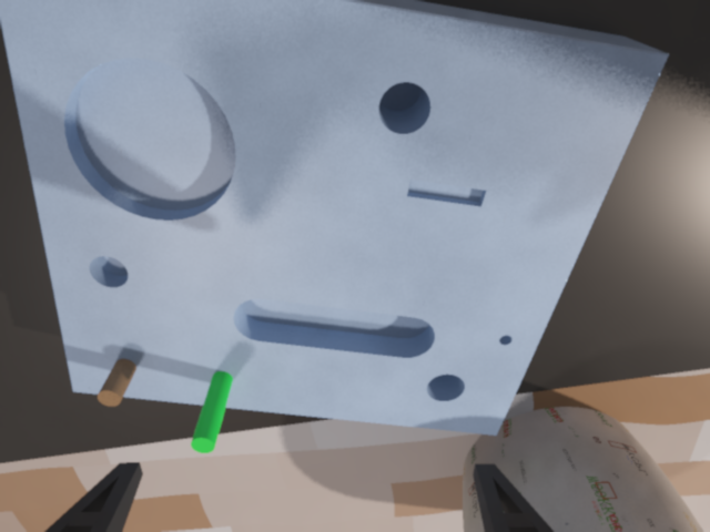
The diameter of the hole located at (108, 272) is 1.3 cm.
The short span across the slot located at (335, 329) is 2.0 cm.
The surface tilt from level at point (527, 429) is 79 degrees.
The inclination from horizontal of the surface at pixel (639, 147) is 0 degrees.
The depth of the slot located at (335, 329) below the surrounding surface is 1.2 cm.
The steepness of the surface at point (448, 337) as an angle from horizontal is 0 degrees.
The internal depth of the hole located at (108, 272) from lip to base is 0.8 cm.
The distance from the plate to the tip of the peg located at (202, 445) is 3.3 cm.
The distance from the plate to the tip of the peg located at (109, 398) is 1.7 cm.
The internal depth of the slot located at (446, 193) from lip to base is 0.3 cm.
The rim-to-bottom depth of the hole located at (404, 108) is 2.4 cm.
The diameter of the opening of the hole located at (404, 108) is 1.5 cm.
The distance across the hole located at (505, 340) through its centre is 0.5 cm.
